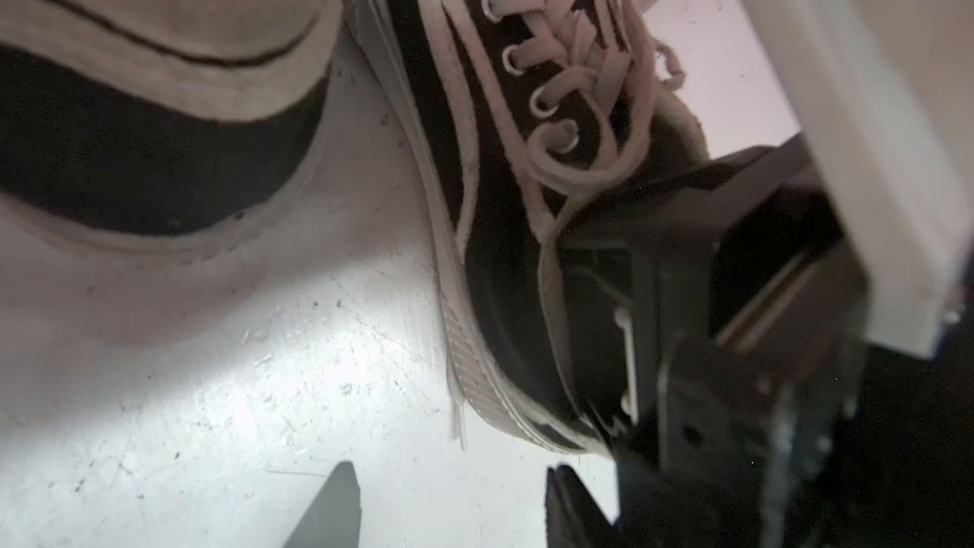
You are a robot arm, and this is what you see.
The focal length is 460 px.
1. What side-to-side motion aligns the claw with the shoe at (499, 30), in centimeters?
right 1.4 centimeters
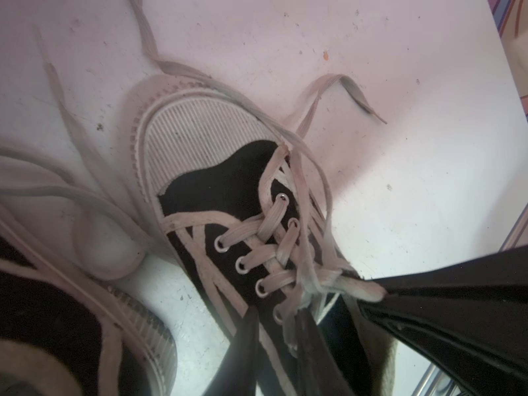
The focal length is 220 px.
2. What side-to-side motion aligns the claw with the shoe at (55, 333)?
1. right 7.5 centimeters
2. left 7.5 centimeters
2. left 7.5 centimeters
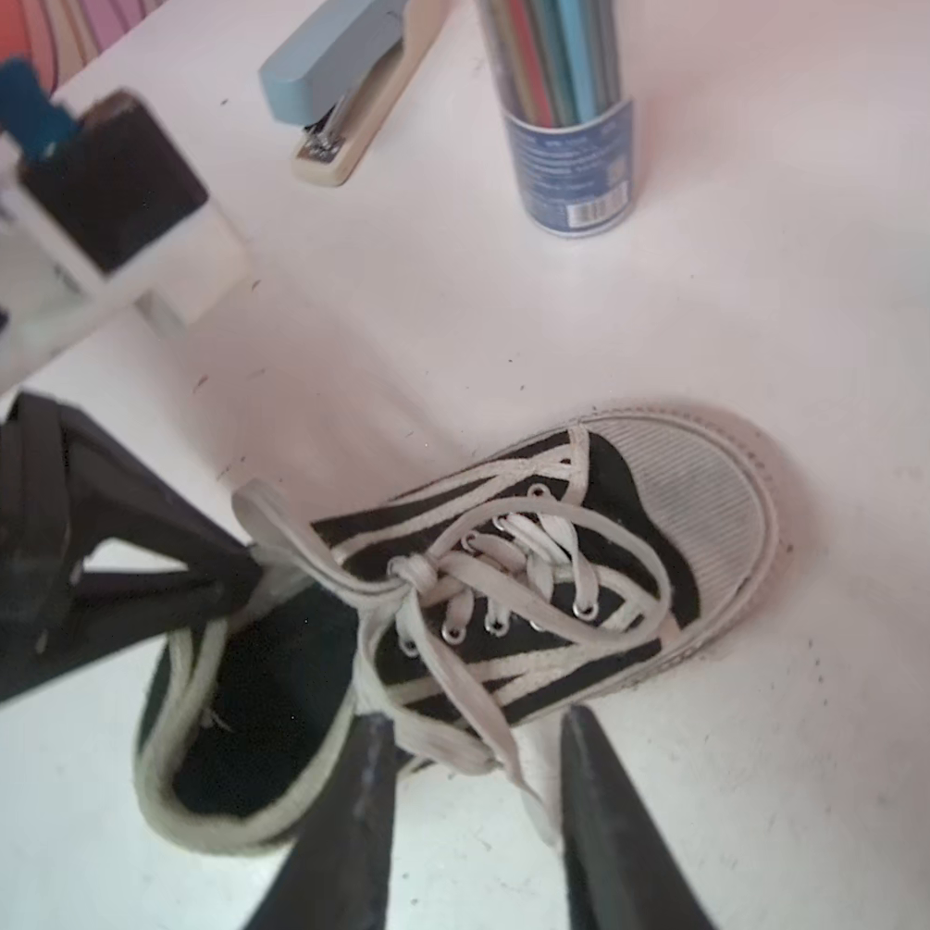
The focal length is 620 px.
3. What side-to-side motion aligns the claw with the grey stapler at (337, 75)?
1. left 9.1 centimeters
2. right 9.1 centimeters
1. left 9.1 centimeters
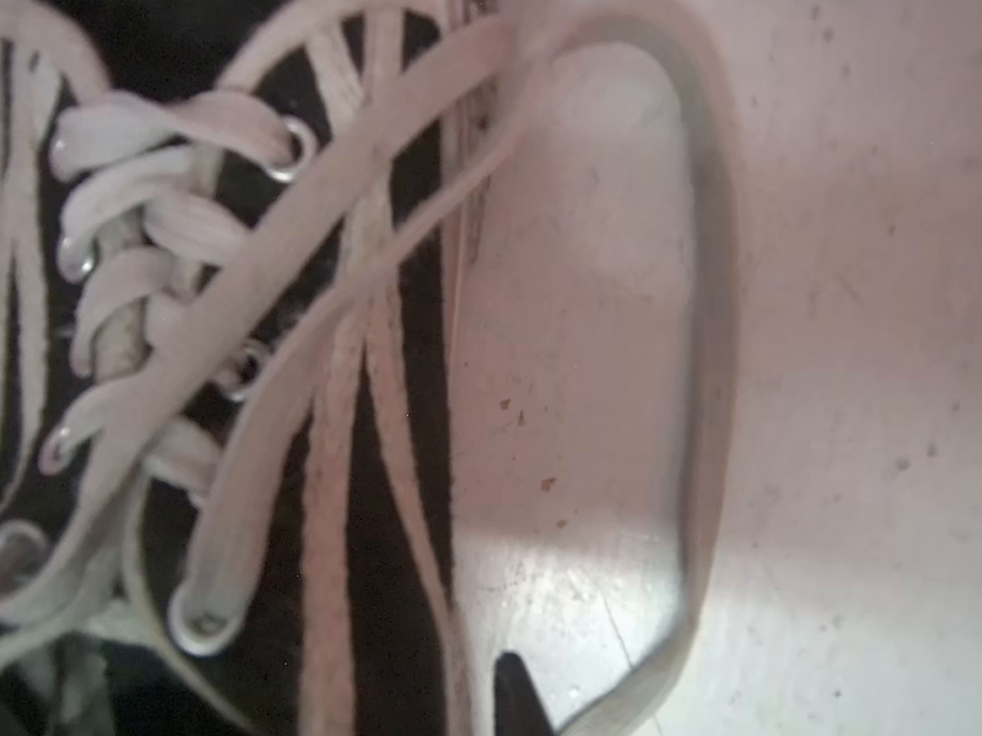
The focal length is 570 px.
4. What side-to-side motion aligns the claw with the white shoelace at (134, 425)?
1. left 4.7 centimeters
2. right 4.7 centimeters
1. left 4.7 centimeters
